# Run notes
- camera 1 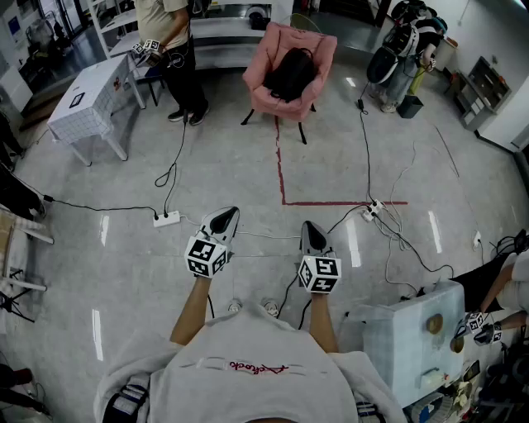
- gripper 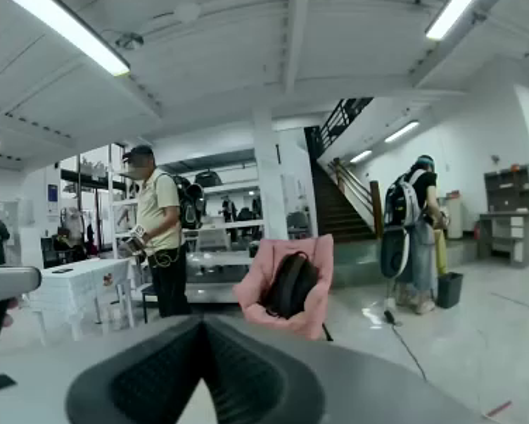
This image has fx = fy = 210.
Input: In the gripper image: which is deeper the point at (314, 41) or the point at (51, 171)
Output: The point at (51, 171).
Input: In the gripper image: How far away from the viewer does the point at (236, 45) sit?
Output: About 1.95 metres.
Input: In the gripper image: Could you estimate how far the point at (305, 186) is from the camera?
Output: About 4.91 metres.
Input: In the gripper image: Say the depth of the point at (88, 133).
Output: About 2.79 metres.
